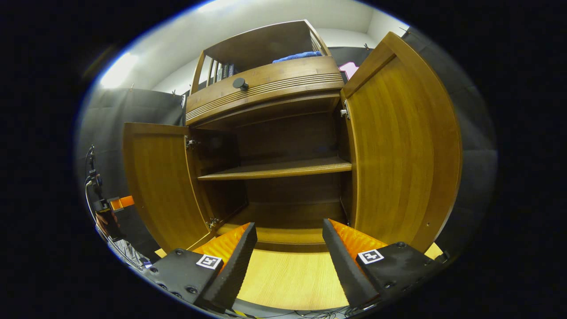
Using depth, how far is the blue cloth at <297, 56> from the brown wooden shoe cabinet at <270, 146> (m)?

About 0.49 m.

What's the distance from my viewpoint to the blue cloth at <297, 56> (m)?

It's about 0.34 m away.

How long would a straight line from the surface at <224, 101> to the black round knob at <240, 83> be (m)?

About 0.09 m.

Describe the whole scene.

A brown wooden cabinet stands with both of its doors open, showing a shelf and an empty interior. Above the doors is a drawer front with a dark knob, and some fabric is visible in the open space at the top. Two black and orange gripper fingers reach in from the bottom of the view.

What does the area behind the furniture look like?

Dark panels below a pale wall

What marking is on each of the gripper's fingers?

Each one has a small white square tag with a black pattern on it.

